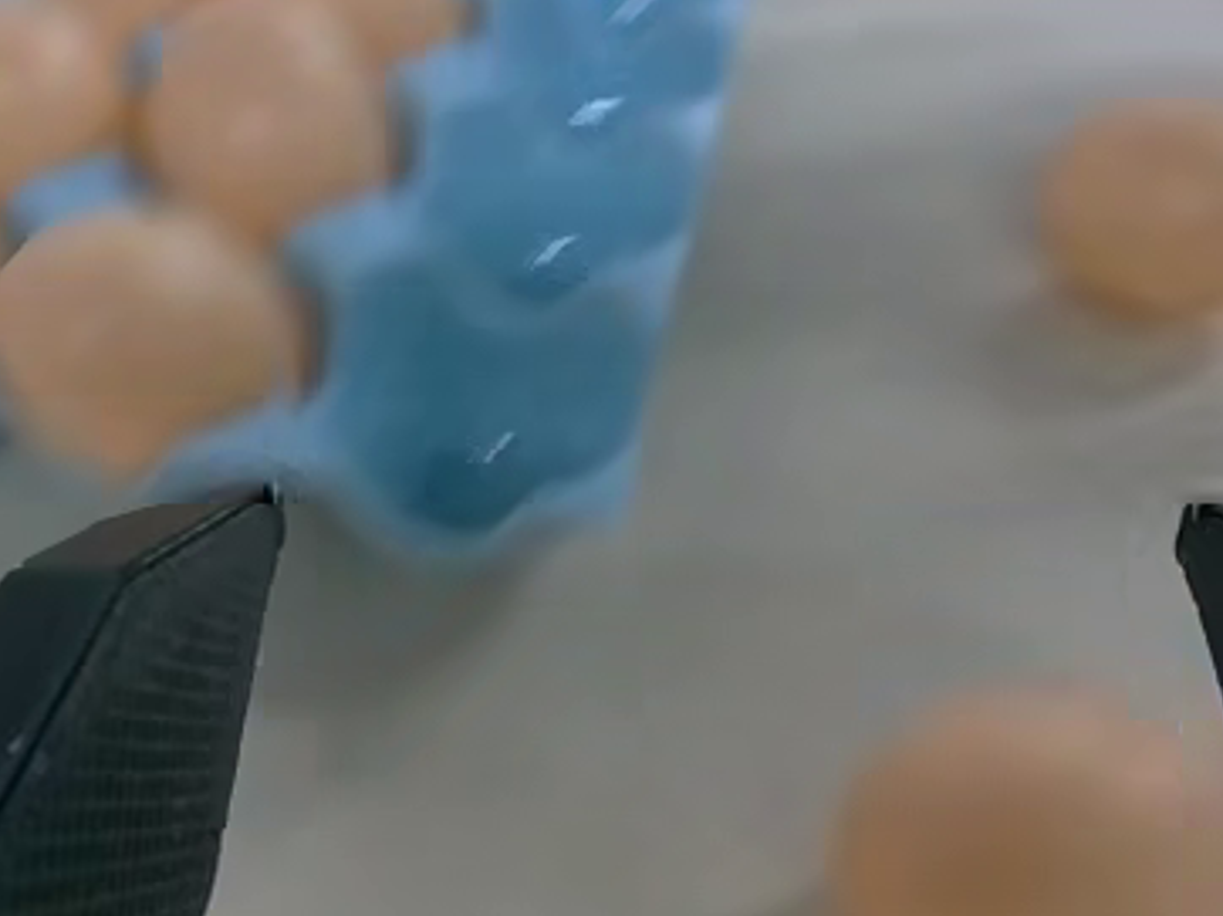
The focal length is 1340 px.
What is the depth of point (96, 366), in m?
0.167
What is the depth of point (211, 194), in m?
0.201
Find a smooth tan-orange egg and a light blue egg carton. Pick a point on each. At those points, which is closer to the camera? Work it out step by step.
Smooth tan-orange egg: at (1177, 204), depth ≈ 22.3 cm
Light blue egg carton: at (494, 295), depth ≈ 20.0 cm
Comparison: 20.0 < 22.3
Closer to the camera: light blue egg carton
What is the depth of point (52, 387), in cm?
16.8
